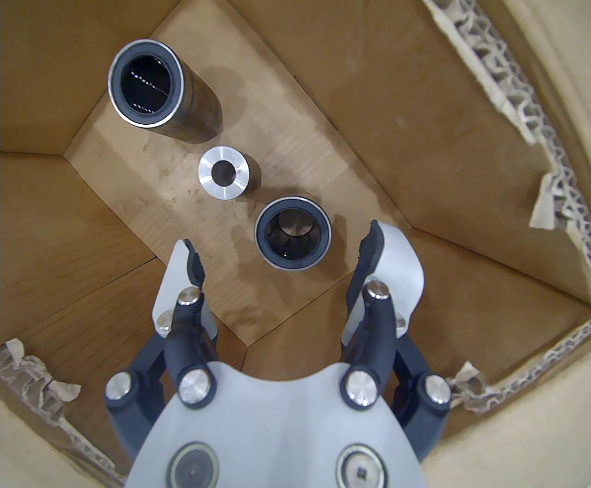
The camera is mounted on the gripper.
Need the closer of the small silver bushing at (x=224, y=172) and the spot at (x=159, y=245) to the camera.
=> The closer one is the small silver bushing at (x=224, y=172).
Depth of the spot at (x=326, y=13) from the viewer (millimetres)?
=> Approximately 86 mm.
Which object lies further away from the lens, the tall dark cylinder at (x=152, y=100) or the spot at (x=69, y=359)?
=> That would be the tall dark cylinder at (x=152, y=100).
